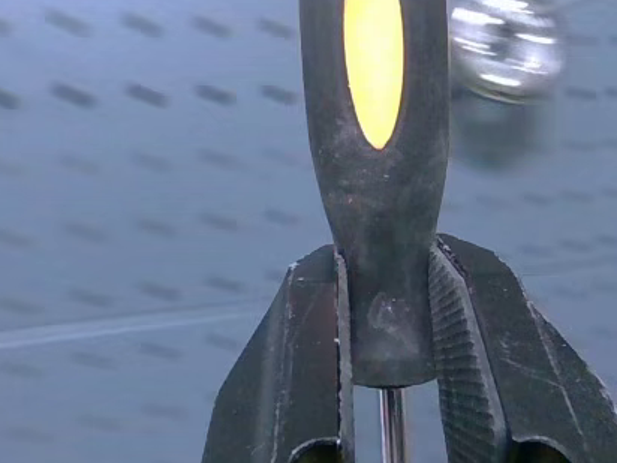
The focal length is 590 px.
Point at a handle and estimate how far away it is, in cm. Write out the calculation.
Pixel: (373, 32)
Edges: (307, 118), (447, 114)
Span in the image = √((447 − 307)² + (118 − 114)²) = 140 px
True span ≈ 2.2 cm
Distance from the camera = focal length × true span ÷ span in the image = 590 × 2.2 ÷ 140 = 9.3 cm
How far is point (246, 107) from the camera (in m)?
0.248
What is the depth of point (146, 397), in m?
0.251
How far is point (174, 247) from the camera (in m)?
0.246
